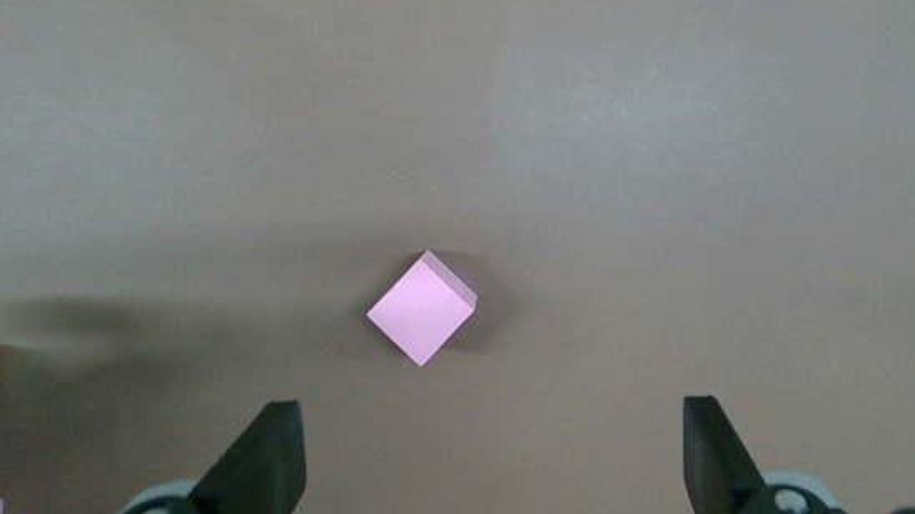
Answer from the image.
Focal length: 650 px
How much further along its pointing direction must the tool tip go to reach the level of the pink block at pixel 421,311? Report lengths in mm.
About 331 mm.
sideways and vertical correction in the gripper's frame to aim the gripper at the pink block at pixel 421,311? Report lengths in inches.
Left by 3.0 in / down by 3.5 in.
